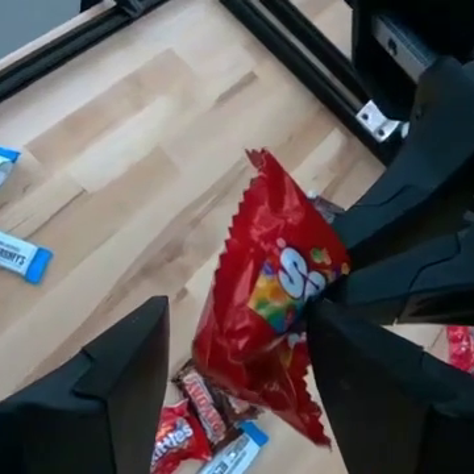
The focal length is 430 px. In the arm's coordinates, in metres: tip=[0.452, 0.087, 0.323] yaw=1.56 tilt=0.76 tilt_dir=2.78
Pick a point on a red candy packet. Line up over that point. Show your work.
Red candy packet: at (266, 310)
Spot straight below the gripper: (240, 315)
Error right in the picture ≈ -0.002 m
Error up in the picture ≈ -0.002 m
Picture right, in the arm's axes = (cos(yaw), sin(yaw)) = (cos(1.56), sin(1.56)) = (0.011, 1.000)
Picture up, in the arm's axes = (-sin(yaw), cos(yaw)) = (-1.000, 0.011)
Move = error right × picture right + error up × picture up = -0.002 × (0.011, 1.000) + (-0.002) × (-1.000, 0.011) = (0.002, -0.002) m
New position = tip + move = (0.452, 0.087) + (0.002, -0.002) = (0.454, 0.085) m
Length of the move = √(0.002² + (-0.002)²) = 0.003 m
Lined up already (within 0.02 m)? 0.003 < 0.02, so yes
